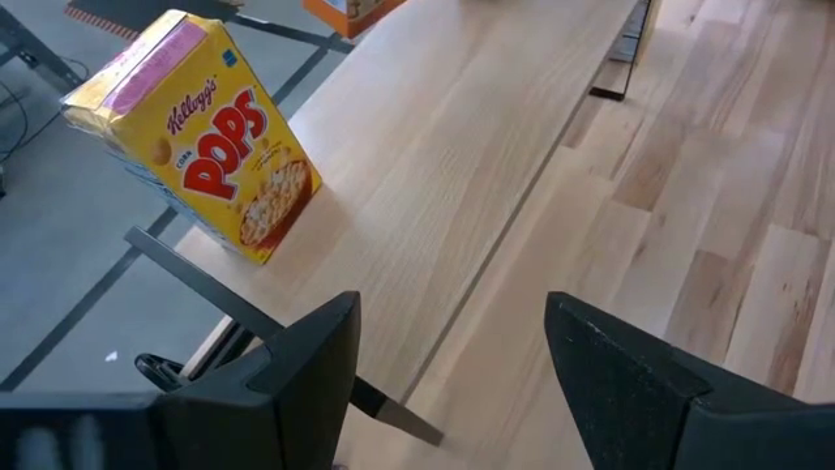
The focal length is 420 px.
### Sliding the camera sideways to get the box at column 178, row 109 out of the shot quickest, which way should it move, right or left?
right

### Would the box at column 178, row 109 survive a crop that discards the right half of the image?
yes

